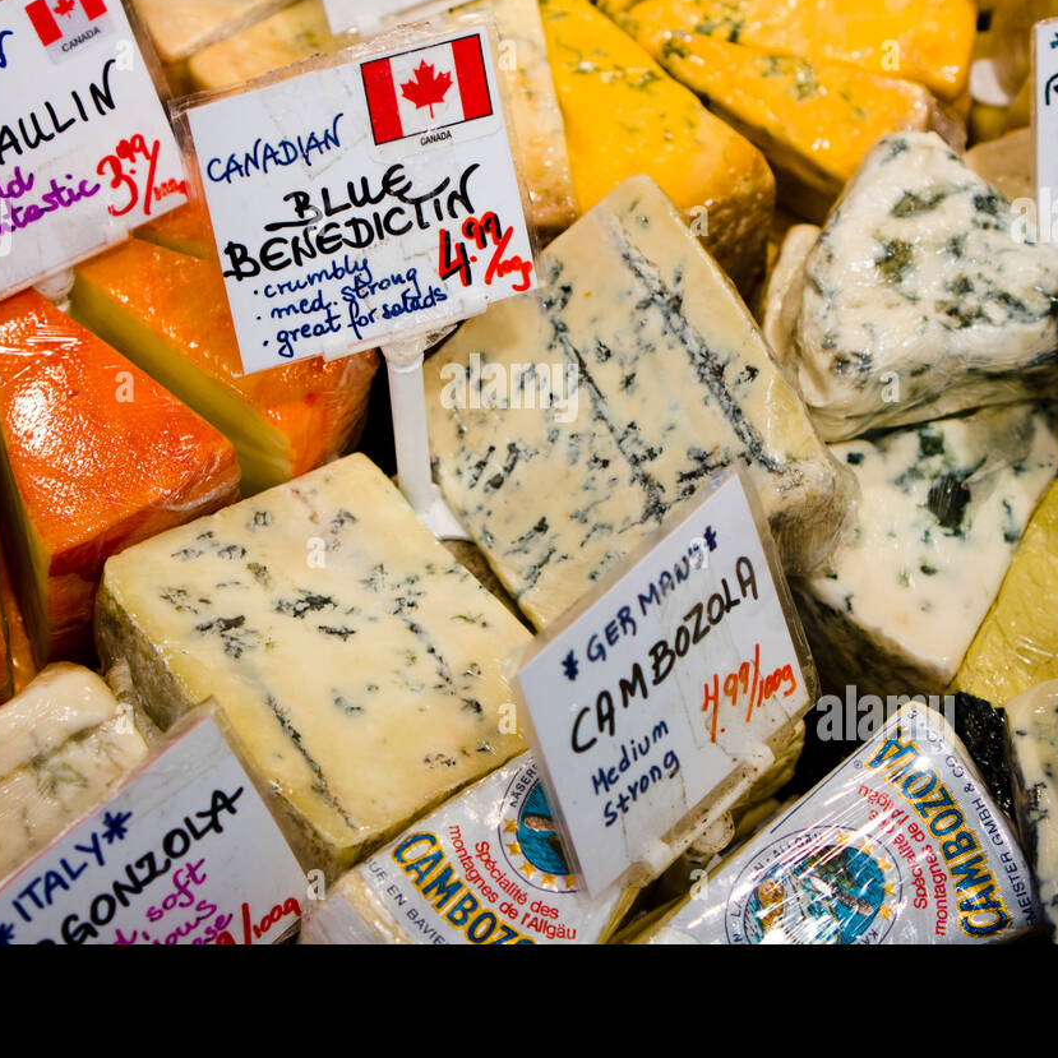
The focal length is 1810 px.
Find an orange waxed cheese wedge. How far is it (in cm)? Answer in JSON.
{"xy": [83, 457], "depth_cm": 51.0}
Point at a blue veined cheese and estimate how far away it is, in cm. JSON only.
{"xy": [619, 410], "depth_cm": 51.0}
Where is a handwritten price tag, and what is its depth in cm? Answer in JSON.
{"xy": [12, 137], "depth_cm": 50.9}
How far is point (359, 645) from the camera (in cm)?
48.0
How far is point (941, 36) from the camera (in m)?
0.615
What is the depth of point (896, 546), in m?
0.512
